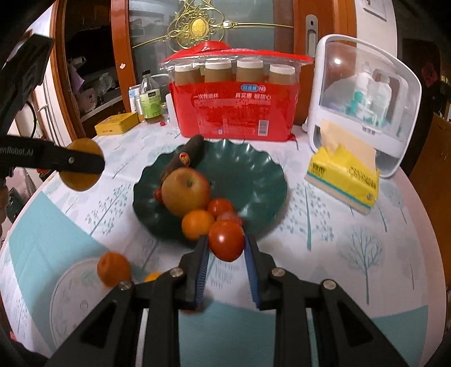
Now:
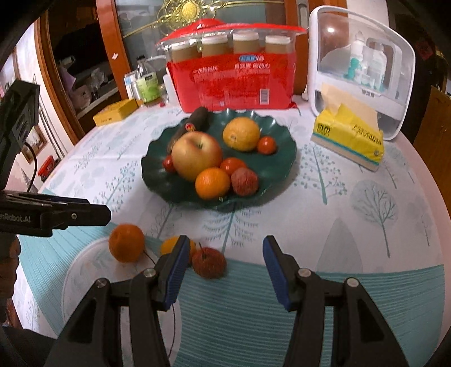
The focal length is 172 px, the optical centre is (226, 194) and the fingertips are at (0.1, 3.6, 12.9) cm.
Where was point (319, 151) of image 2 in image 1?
[311, 191]
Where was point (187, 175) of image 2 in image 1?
[175, 212]
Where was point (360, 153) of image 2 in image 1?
[353, 196]
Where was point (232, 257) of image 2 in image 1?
[211, 297]
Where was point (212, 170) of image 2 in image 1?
[199, 212]
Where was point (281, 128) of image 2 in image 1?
[275, 166]
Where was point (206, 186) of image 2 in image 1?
[191, 227]
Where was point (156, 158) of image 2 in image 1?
[148, 186]
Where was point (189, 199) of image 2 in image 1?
[175, 237]
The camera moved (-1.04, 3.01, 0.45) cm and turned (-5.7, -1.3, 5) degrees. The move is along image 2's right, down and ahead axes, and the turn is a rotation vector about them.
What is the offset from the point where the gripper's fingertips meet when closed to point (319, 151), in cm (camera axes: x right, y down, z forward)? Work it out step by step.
Same point in image 1: (311, 191)
Lens distortion: too large to triangulate
Estimated depth ≈ 26.0 cm
Right of the camera ≈ 16.2 cm
Down from the camera ≈ -7.4 cm
Offset = (right, down, depth) − fingertips = (16.2, -7.4, 26.0) − (0.1, 3.6, 12.9) = (16.1, -11.0, 13.1) cm
Between the fingers? no
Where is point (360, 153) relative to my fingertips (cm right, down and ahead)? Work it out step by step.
Same point in image 1: (353, 196)
Lens distortion: too large to triangulate
Estimated depth ≈ 21.6 cm
Right of the camera ≈ 22.4 cm
Down from the camera ≈ -6.7 cm
Offset = (right, down, depth) − fingertips = (22.4, -6.7, 21.6) − (0.1, 3.6, 12.9) = (22.3, -10.3, 8.7) cm
Between the fingers? no
